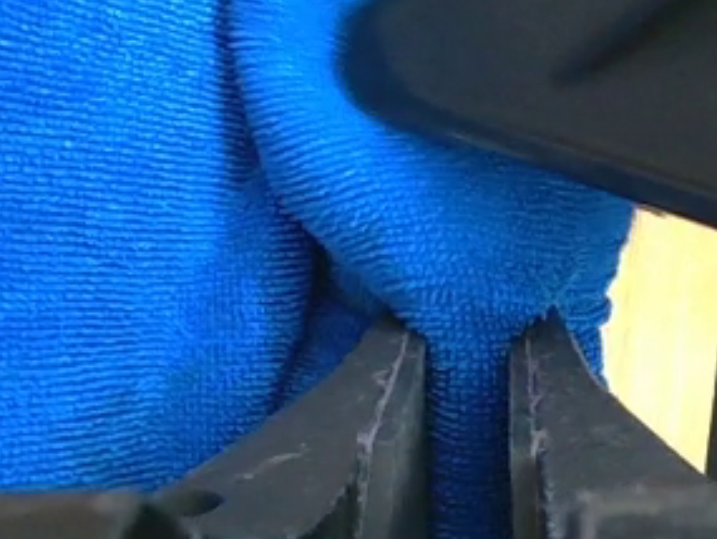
1. What's the z-distance of the spot at pixel [657, 260] from the camera? Use a full sentence.
The image puts the spot at pixel [657, 260] at a depth of 0.249 m.
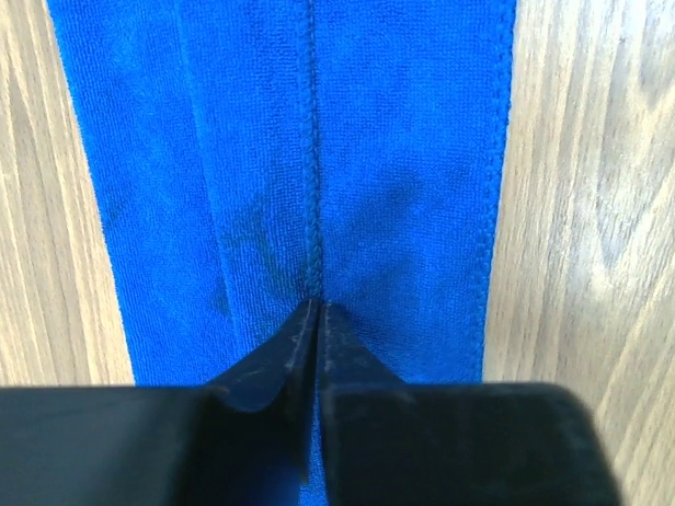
2. What's the z-distance of the spot at pixel [73, 141] from the camera? Use a full sentence.
The image puts the spot at pixel [73, 141] at a depth of 0.159 m.
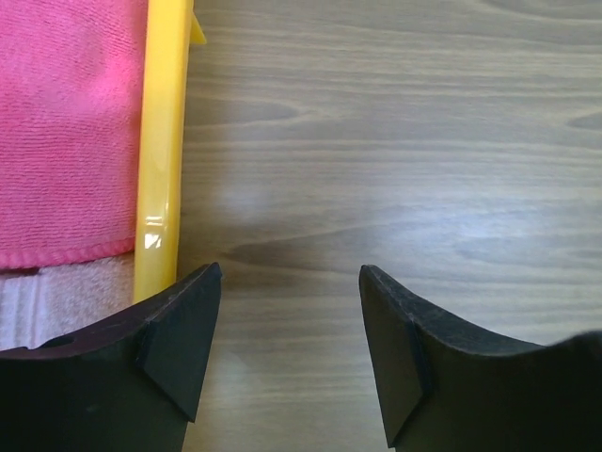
3. What's the z-distance of the spot at pixel [515, 292] from the camera? Use a full sentence.
The image puts the spot at pixel [515, 292] at a depth of 0.201 m.
